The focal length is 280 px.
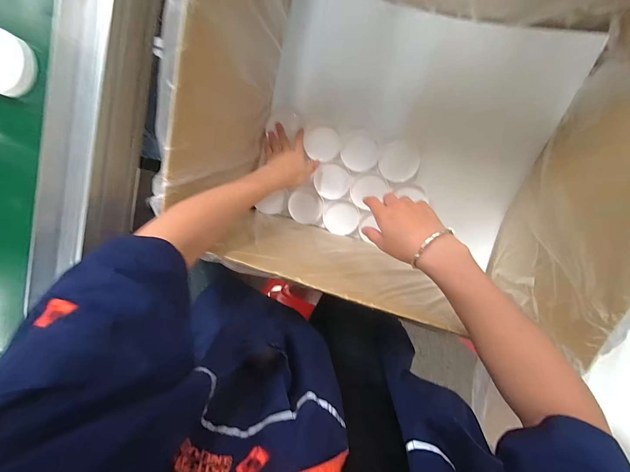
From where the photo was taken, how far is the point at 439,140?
0.56 m

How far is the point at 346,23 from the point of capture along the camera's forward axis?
0.50 metres

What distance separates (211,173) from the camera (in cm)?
40.6

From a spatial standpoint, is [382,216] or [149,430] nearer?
[149,430]

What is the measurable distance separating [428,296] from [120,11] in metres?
0.56

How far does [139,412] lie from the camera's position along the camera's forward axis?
0.16 m

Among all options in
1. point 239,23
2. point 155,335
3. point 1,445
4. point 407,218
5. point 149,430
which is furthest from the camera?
point 239,23

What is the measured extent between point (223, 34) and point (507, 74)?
1.537ft

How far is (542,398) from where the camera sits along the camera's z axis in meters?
0.26

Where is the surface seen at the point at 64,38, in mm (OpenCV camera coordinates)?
(-311, -246, 342)

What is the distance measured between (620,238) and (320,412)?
0.35m

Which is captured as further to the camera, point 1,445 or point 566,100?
point 566,100

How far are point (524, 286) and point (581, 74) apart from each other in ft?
1.11

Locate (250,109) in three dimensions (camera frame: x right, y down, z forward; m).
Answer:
(-0.109, -0.215, 0.469)

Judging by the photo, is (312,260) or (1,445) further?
(312,260)

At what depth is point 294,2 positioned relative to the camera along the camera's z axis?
49.4cm

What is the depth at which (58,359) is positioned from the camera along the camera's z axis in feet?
0.49

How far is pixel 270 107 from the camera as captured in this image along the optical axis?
1.815 feet

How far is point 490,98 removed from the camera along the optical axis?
50.0cm

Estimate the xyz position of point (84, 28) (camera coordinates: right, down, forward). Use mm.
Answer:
(-293, -263, 350)

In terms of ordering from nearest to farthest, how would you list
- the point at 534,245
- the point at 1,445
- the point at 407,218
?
the point at 1,445, the point at 407,218, the point at 534,245

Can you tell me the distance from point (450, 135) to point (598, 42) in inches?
8.74

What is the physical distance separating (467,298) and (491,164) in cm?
35.3
